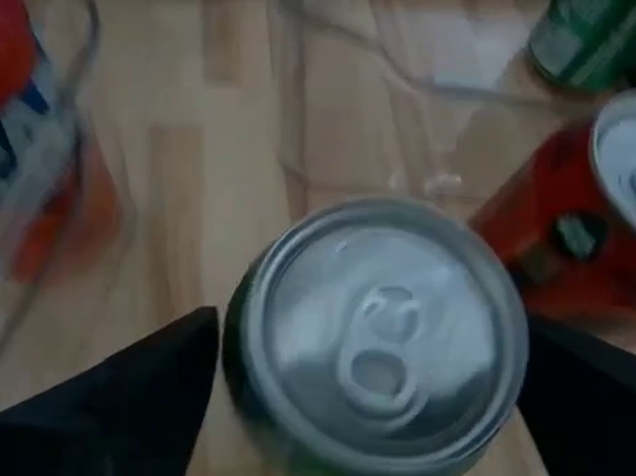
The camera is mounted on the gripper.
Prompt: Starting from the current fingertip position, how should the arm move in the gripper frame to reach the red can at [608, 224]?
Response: Right by 6.3 cm, then up by 2.3 cm, then forward by 0.9 cm

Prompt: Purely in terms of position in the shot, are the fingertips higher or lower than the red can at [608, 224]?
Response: Lower

